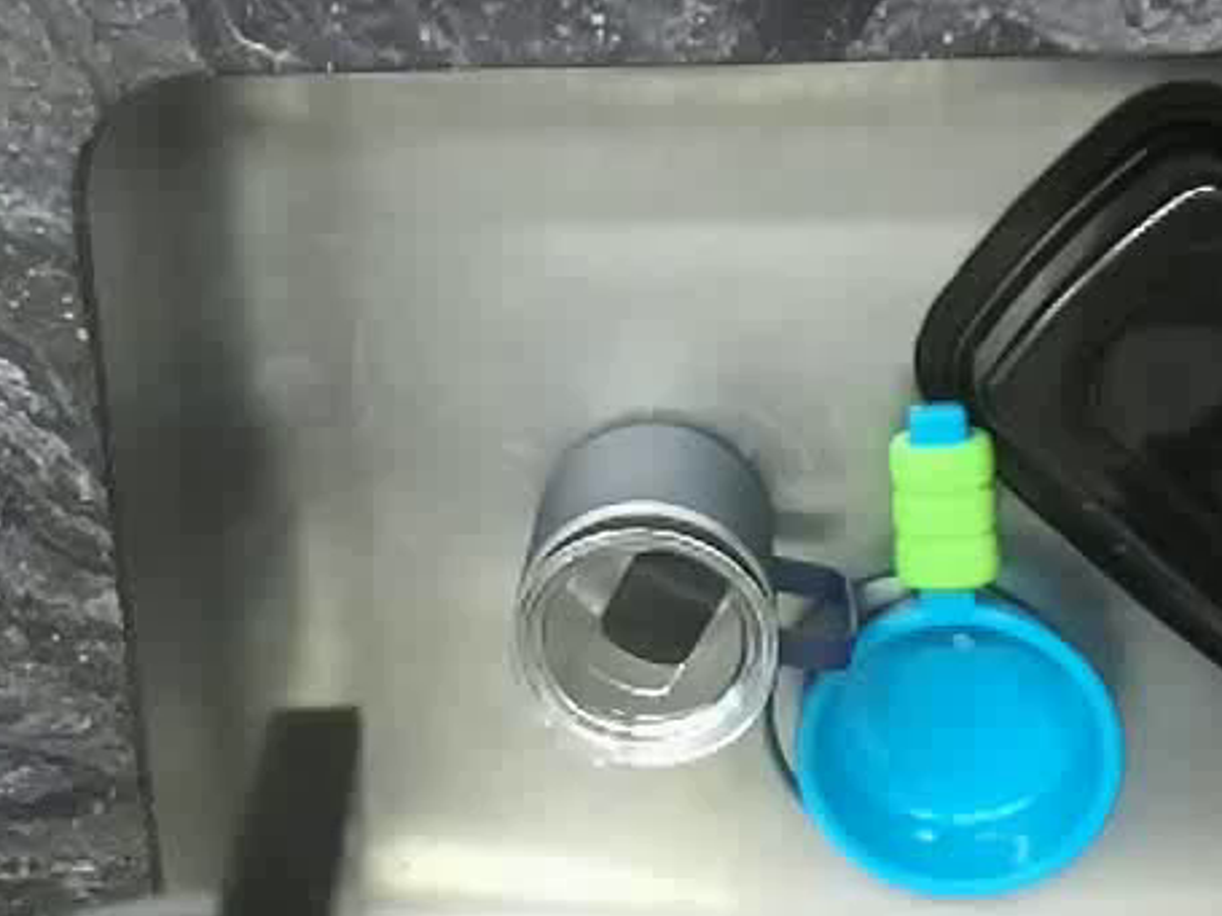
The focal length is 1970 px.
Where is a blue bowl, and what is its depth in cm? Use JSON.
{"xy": [957, 731], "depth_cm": 76.4}
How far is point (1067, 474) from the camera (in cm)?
68.5
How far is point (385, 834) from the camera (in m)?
0.83
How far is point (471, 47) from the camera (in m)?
0.57
